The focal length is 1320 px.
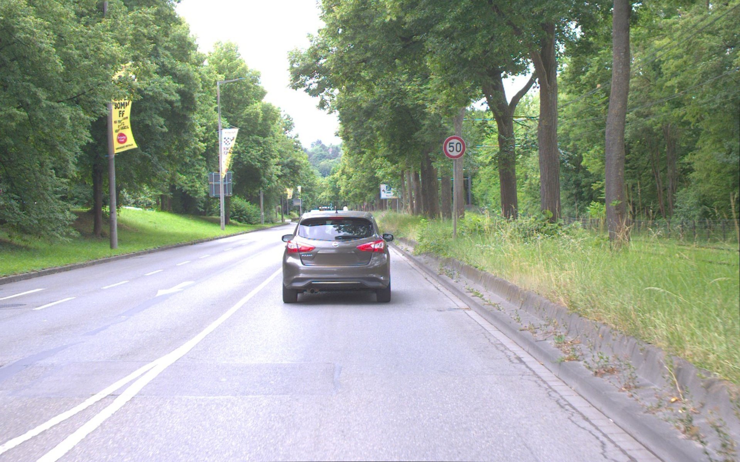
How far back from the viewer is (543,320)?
643 inches

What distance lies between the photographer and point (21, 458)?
8.14 meters

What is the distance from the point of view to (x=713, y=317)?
403 inches

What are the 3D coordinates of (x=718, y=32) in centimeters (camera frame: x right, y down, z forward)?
(1454, -799, 5478)

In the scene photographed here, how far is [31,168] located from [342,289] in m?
29.0

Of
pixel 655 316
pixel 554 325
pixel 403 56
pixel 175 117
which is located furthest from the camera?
pixel 175 117

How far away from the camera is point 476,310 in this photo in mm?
20131

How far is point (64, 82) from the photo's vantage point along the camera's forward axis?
1672 inches

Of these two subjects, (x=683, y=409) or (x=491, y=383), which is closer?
(x=683, y=409)

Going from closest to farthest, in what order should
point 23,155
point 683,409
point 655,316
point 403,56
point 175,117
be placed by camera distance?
point 683,409 → point 655,316 → point 403,56 → point 23,155 → point 175,117

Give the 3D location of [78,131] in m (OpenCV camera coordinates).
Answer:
(-10.34, -3.40, 47.30)

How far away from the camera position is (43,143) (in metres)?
48.0

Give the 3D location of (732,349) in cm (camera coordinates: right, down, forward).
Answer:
(239, 80, 867)

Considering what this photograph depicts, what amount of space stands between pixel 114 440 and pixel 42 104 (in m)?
35.5

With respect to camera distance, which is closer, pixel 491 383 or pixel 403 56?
pixel 491 383

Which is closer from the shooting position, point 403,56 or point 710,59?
point 403,56

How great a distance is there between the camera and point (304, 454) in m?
8.24

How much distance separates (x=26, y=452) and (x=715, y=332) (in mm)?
5259

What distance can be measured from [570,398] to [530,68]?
23.4m

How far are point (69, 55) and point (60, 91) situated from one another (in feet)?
10.9

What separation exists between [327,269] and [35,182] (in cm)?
2995

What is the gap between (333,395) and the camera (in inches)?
437

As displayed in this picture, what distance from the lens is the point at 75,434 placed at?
899 centimetres
